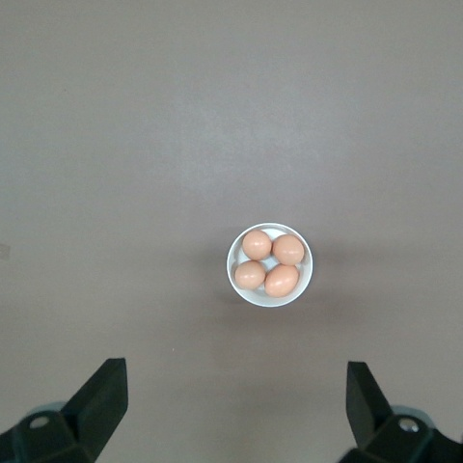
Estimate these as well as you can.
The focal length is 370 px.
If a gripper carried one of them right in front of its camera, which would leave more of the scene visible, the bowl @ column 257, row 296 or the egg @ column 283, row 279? The egg
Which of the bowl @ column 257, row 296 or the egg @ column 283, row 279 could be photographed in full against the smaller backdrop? The egg
